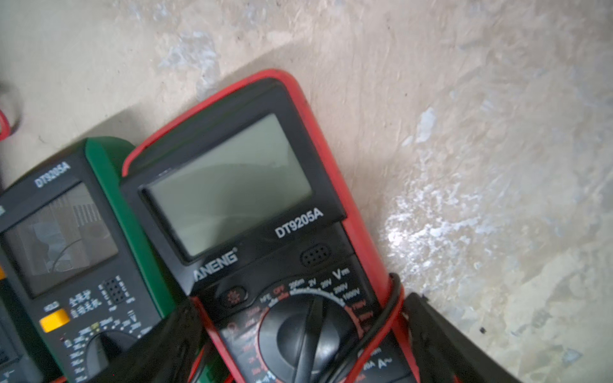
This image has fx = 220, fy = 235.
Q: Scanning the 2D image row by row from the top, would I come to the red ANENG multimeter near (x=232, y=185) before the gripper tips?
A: yes
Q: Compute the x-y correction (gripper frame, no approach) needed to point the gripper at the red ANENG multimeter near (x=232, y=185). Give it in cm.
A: left by 3.0 and up by 4.9
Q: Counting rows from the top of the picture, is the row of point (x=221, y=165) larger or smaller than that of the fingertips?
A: smaller
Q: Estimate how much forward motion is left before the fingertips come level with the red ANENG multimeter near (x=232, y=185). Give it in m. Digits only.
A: 0.018
